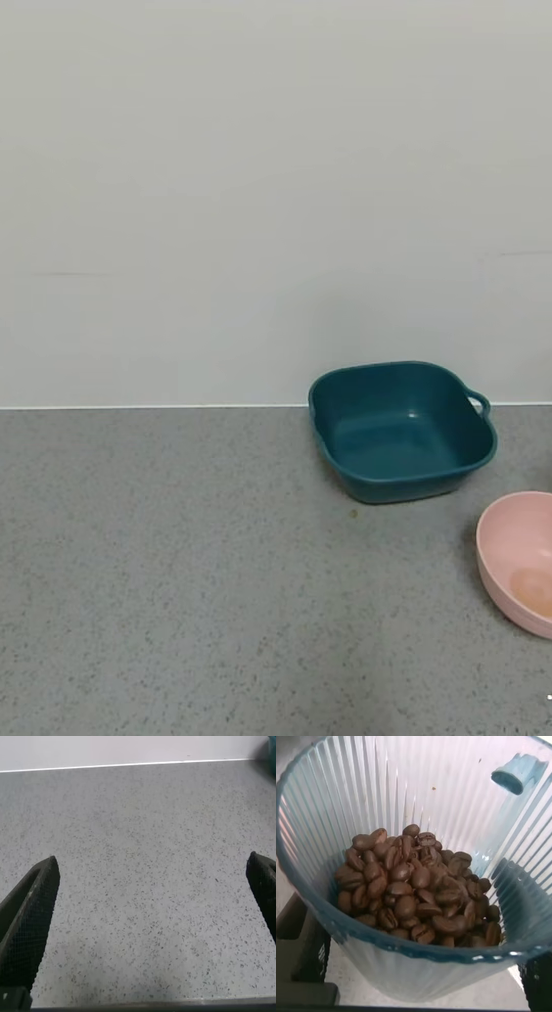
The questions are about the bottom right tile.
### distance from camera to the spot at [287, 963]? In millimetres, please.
~68 millimetres

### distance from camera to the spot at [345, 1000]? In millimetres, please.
~239 millimetres

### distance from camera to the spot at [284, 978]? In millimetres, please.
~64 millimetres

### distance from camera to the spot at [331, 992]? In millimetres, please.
~62 millimetres

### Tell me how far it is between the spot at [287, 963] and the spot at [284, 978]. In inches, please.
~0.2 inches

